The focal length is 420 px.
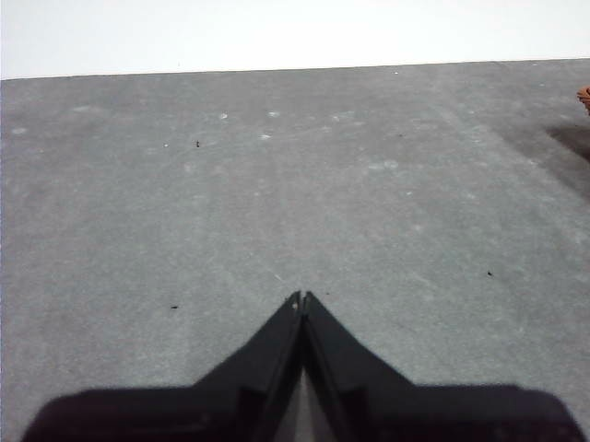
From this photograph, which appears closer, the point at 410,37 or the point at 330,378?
the point at 330,378

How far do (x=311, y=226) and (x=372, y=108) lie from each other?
0.916ft

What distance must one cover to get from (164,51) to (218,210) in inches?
15.77

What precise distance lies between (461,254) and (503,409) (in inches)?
10.84

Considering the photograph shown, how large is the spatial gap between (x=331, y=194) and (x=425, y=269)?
117 mm

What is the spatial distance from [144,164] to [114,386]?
0.25 metres

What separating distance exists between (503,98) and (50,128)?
1.912ft

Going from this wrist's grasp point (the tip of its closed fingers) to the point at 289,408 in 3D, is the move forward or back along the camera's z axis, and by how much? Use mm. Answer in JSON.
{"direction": "back", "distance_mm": 30}

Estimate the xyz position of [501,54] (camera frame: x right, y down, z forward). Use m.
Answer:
(0.344, -0.289, 0.728)

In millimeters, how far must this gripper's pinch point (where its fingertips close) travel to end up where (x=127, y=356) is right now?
149

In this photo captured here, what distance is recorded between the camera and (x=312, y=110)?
1.791 ft

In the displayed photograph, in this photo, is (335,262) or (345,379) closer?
(345,379)

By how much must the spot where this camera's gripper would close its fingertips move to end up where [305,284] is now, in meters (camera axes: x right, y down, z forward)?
(0.003, 0.016, 0.150)

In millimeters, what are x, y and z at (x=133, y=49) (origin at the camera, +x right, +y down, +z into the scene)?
(-252, -258, 628)

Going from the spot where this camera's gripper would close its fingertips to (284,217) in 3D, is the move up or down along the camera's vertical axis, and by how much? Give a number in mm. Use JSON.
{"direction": "up", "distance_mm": 30}

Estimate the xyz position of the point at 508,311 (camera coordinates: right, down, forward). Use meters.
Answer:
(0.131, 0.057, 0.267)

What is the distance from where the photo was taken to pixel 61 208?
1.155 feet

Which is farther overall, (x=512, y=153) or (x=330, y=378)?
(x=512, y=153)

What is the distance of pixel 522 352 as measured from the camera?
241 mm

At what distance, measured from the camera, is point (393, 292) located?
0.28 m

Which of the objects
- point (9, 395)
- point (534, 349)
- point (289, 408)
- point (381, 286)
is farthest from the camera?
point (381, 286)

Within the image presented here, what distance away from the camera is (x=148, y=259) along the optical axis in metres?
0.30

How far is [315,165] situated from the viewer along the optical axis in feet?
1.39

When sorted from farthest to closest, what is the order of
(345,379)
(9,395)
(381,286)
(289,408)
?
(381,286)
(9,395)
(289,408)
(345,379)

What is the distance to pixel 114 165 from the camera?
1.359 feet

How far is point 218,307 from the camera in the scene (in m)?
0.27

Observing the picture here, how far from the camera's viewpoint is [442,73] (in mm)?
679
